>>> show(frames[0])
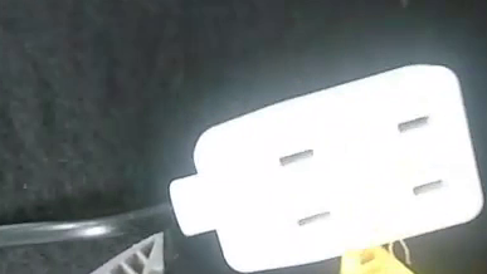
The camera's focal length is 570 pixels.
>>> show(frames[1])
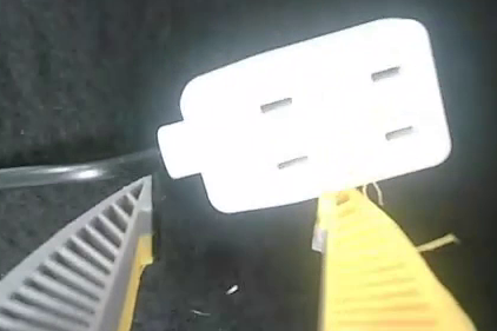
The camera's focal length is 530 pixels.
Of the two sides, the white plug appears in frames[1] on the right.
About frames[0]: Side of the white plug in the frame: right.
